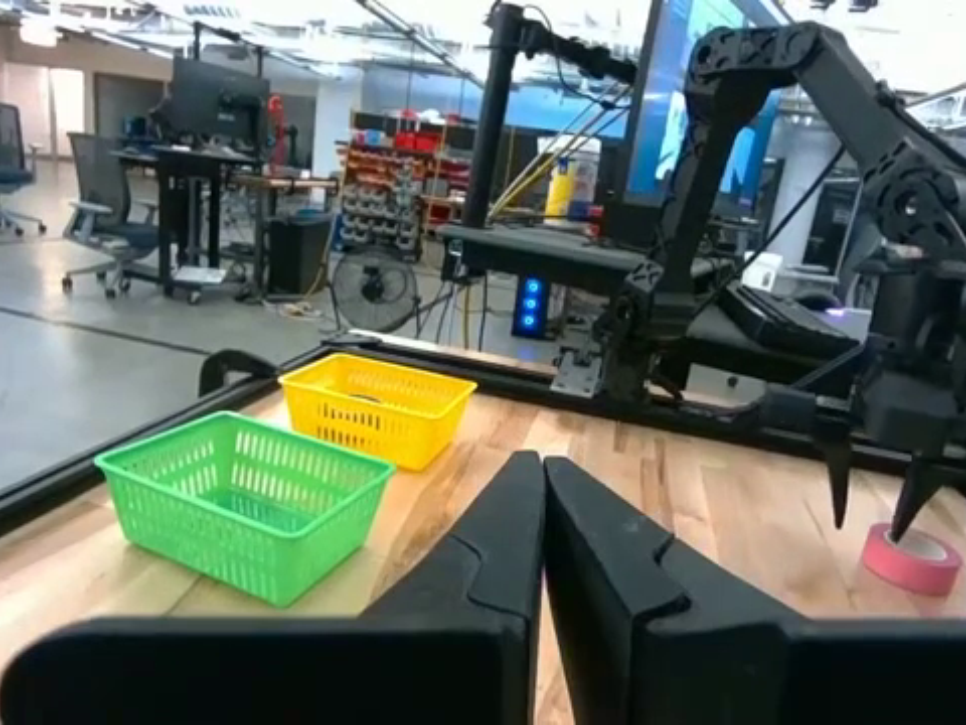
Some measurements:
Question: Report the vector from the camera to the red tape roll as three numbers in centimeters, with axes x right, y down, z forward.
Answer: (36.4, 16.2, 54.1)

